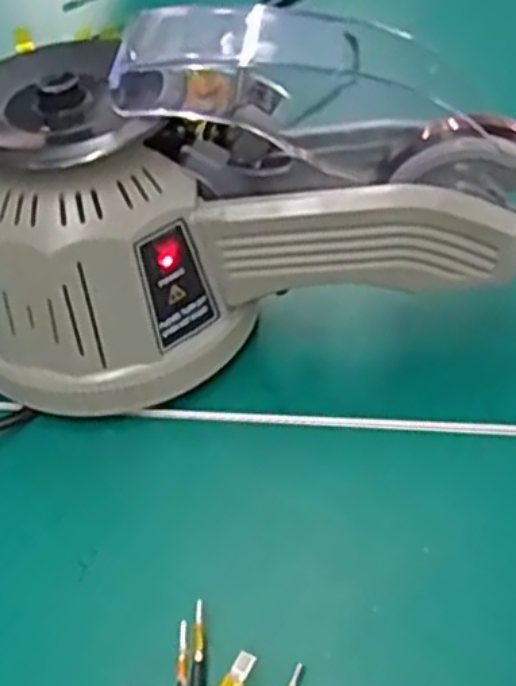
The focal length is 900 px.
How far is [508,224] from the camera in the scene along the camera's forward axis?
0.42 meters

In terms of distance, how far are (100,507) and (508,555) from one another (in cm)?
19.3

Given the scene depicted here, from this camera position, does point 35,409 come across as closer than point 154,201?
No

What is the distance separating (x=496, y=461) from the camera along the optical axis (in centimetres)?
43.2

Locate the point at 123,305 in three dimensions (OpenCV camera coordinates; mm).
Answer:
(-64, -18, 424)

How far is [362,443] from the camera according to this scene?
1.456 feet

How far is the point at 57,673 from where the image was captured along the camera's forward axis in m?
0.41

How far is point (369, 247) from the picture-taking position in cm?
43.2

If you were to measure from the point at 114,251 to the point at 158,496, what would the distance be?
12.3cm

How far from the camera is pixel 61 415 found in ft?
1.49

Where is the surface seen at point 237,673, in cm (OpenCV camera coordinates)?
(-0.8, 12.5, 33.7)

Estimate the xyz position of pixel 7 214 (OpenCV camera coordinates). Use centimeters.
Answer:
(-11.4, -5.9, 40.3)

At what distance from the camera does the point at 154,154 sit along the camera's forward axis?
1.361ft

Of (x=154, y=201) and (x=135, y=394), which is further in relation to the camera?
(x=135, y=394)

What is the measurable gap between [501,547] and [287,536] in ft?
0.32

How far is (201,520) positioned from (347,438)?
0.271 ft

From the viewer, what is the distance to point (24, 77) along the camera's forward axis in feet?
1.44

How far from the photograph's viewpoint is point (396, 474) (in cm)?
43.5

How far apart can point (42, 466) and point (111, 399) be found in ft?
0.16

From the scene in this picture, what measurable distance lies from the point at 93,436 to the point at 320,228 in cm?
15.4
